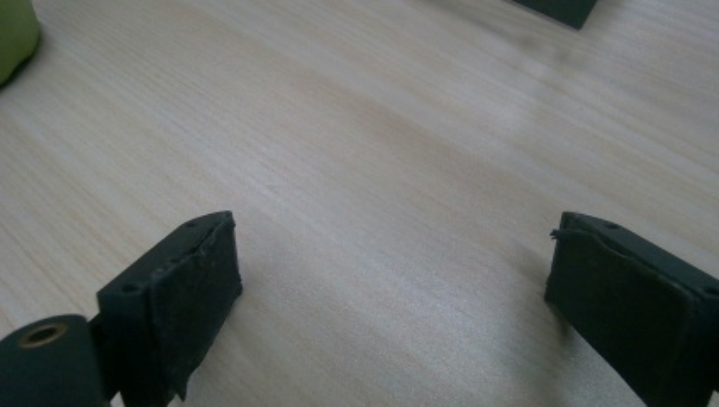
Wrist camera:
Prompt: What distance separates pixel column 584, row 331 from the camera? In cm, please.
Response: Its depth is about 7.6 cm.

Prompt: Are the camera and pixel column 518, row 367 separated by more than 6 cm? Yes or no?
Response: yes

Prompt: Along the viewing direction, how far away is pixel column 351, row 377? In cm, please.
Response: It's about 9.2 cm away.

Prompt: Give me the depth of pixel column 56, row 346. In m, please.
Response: 0.049 m, roughly.

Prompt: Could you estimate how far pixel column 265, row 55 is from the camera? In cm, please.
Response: Close to 14.5 cm.

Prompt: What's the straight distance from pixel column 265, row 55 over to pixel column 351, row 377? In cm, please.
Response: roughly 12.0 cm

